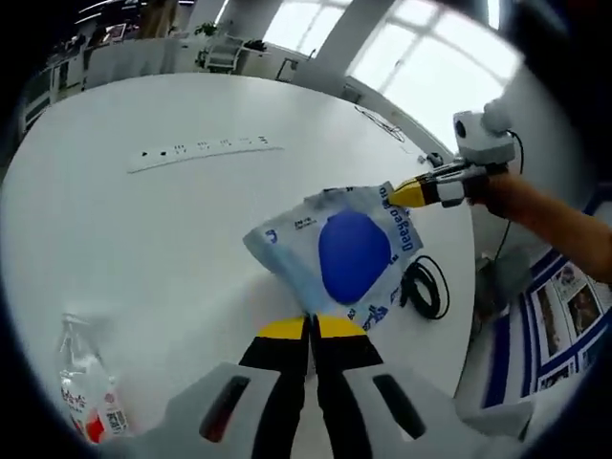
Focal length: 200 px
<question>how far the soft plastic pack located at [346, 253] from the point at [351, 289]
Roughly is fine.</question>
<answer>30mm</answer>
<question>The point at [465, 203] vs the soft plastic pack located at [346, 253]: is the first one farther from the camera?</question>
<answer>yes</answer>
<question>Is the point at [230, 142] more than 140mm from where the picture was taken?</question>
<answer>yes</answer>
